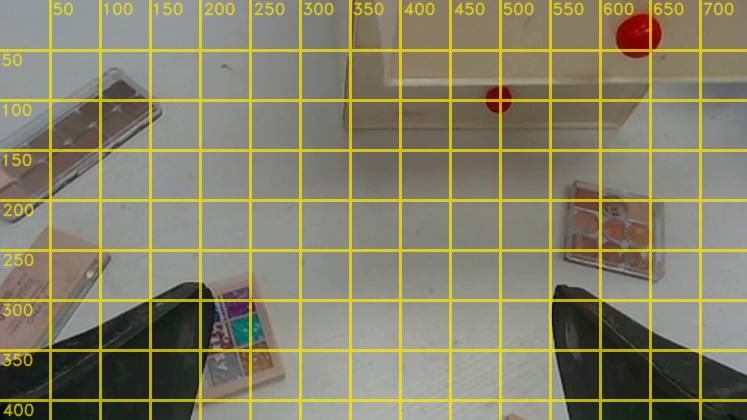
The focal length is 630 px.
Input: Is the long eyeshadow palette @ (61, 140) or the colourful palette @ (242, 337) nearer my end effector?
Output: The answer is the colourful palette.
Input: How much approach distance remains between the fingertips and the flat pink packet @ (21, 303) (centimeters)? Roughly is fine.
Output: It's 12 cm.
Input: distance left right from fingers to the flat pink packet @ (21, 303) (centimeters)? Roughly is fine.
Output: Approximately 22 cm to the left.
